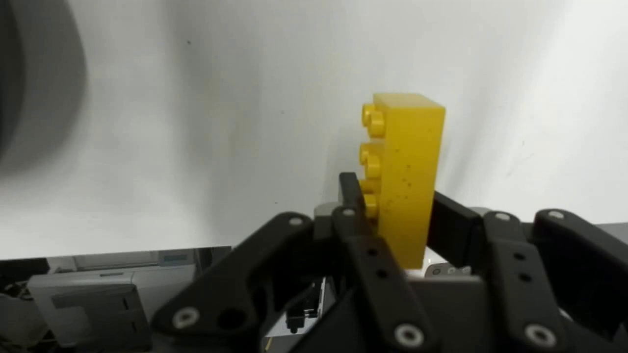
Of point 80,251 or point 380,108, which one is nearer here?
point 380,108

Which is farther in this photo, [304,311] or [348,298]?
[304,311]

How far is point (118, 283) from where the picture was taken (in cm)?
93.0

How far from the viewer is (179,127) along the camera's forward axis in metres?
0.21

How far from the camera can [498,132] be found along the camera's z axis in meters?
0.24

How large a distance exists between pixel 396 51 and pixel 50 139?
7.90 inches

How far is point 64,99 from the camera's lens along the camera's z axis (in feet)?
0.63

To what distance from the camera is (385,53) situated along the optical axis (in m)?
0.20

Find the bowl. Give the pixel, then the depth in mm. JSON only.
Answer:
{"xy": [6, 73], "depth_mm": 181}

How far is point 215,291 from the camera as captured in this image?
0.288 feet

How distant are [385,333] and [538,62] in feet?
0.71

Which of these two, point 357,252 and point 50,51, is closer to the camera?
point 357,252

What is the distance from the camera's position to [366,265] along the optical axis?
9.1cm

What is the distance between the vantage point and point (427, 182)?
0.13 meters

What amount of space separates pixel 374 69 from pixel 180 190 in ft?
0.47

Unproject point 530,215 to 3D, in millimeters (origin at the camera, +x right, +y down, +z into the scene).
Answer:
(170, 29, 285)

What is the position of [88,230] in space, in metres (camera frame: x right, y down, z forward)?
(-0.151, 0.035, 0.238)

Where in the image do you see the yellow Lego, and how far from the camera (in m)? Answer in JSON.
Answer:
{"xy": [410, 182], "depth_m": 0.127}

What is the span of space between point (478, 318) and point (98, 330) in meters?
1.19
